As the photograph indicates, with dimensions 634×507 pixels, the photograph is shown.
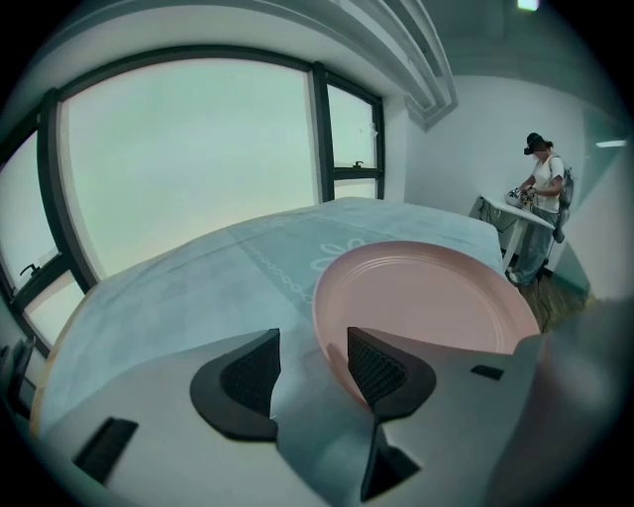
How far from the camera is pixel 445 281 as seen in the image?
0.152 m

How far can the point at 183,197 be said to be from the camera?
0.615 m

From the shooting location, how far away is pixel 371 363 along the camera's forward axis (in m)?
0.064

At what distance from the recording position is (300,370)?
0.114m

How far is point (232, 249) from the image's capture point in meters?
0.359

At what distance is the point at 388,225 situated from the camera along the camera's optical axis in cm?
41.1

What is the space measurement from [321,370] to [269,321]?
0.083m

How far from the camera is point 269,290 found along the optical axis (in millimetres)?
214

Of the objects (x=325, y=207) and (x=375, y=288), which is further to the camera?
(x=325, y=207)

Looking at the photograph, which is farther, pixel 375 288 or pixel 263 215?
pixel 263 215

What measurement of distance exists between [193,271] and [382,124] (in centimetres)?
209.7

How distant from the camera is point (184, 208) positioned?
2.091ft

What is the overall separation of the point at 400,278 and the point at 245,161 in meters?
0.991

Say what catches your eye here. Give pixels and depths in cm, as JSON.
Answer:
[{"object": "pink plate", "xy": [427, 298], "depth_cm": 14.3}]

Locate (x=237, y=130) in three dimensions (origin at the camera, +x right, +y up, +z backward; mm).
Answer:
(-452, 721, -655)

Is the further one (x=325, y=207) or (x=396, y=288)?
(x=325, y=207)

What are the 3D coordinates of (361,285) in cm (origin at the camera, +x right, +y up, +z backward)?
(5.2, -3.5, -16.4)

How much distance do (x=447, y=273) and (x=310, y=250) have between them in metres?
0.254
